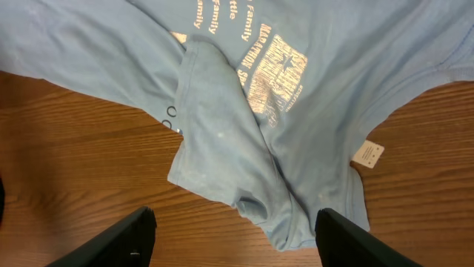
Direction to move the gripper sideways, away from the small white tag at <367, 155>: left.
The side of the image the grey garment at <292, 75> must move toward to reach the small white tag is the right.
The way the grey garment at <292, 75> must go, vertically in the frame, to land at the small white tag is down.
